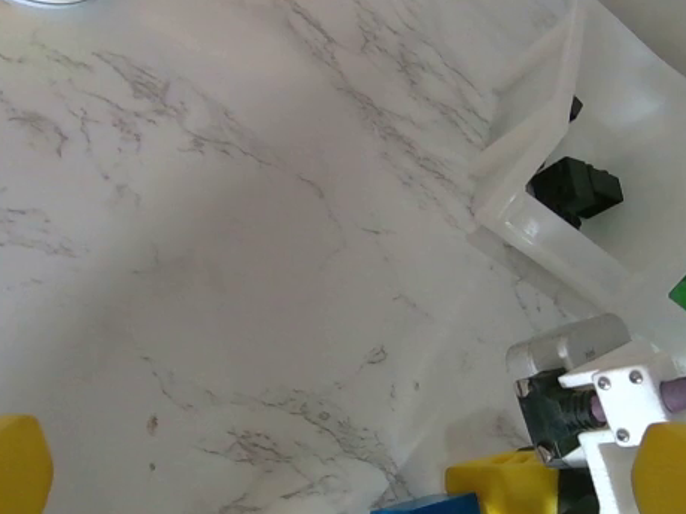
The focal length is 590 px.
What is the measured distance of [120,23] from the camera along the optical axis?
0.294 m

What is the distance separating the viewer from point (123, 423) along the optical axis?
8.92 inches

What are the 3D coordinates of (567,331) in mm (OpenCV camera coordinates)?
(67, 22, 174)

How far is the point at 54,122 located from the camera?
0.258 meters

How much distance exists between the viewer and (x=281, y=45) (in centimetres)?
34.4

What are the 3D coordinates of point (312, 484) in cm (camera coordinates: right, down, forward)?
(-1.4, 10.1, 25.6)

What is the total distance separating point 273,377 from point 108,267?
0.087 m

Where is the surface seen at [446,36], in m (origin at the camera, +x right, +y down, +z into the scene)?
(0.076, -0.162, 0.431)

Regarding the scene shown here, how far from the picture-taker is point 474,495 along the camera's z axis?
10.32 inches

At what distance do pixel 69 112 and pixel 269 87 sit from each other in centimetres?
10.9

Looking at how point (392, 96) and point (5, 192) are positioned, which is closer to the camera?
point (5, 192)

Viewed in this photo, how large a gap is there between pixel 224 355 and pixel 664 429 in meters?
0.197

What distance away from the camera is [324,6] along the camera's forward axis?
0.376 m

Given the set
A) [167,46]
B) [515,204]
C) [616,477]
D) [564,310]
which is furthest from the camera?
[564,310]

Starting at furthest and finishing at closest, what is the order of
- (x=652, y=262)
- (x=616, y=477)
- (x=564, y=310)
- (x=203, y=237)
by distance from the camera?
(x=564, y=310) → (x=652, y=262) → (x=203, y=237) → (x=616, y=477)

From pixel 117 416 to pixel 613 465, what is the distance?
177mm

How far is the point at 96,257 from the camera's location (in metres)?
0.245

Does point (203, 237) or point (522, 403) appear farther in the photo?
point (203, 237)

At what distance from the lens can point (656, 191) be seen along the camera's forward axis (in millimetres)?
389

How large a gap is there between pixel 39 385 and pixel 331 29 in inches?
10.63

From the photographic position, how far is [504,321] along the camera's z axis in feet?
1.160

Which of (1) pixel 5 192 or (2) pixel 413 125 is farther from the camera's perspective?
(2) pixel 413 125

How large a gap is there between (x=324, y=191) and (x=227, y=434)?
5.48 inches
